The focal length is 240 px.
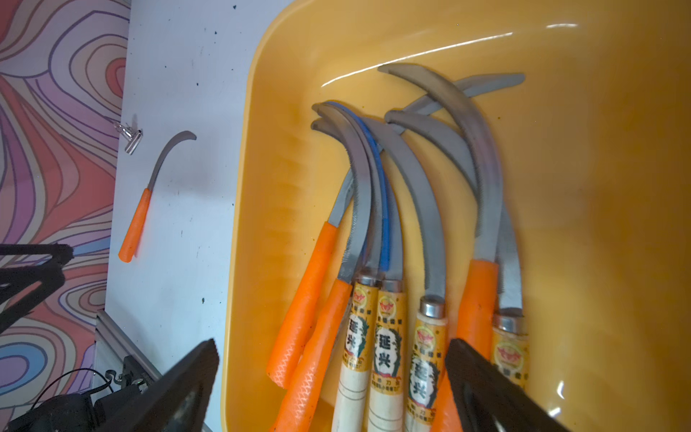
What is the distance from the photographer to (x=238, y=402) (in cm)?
21.2

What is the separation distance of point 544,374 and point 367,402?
4.86 inches

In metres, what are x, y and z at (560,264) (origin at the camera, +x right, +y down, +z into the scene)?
(0.138, 0.027, 0.146)

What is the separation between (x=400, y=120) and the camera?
0.647 ft

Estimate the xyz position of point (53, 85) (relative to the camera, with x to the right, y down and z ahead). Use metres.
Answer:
(-0.581, -0.252, 0.496)

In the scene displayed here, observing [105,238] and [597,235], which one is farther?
[105,238]

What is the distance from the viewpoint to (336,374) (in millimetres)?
219

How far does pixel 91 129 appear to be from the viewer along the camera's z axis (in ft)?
1.80

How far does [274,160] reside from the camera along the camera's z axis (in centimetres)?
22.3

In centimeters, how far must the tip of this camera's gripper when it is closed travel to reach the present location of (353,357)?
10.8

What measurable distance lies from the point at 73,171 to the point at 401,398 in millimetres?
754

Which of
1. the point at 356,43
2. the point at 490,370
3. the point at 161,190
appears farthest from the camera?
the point at 161,190

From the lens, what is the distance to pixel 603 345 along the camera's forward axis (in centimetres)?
13.6

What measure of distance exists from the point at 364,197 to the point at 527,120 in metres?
0.12

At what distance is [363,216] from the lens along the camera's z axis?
0.648ft

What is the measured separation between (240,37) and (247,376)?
1.254 feet

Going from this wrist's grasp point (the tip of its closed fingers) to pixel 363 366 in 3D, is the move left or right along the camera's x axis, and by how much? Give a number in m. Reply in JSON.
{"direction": "right", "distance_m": 0.022}

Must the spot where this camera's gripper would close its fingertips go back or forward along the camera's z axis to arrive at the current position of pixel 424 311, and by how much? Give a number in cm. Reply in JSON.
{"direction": "forward", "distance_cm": 7.3}

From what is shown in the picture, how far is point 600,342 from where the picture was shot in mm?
136

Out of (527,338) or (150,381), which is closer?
(527,338)

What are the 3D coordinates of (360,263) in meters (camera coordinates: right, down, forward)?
(0.021, 0.036, 0.197)

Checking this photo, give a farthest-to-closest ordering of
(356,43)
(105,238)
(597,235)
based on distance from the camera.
(105,238) → (356,43) → (597,235)

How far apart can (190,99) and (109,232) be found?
0.44 metres

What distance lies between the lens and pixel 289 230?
241 mm

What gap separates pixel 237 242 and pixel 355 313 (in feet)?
0.37

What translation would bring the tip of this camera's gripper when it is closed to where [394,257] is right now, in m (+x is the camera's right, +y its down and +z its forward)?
(0.047, -0.020, 0.095)

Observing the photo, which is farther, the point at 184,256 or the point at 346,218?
the point at 184,256
